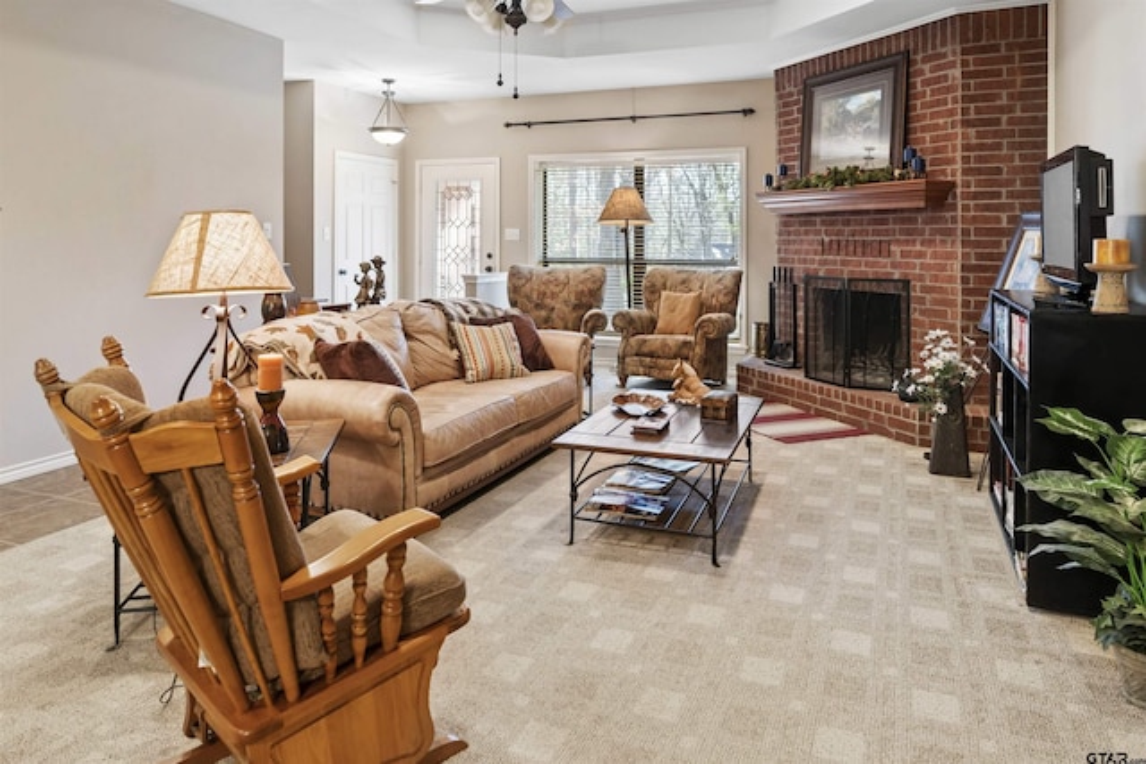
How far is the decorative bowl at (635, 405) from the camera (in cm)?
380.6
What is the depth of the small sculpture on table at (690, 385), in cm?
395.9
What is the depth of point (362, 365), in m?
3.33
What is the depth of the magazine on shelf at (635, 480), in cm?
345.9
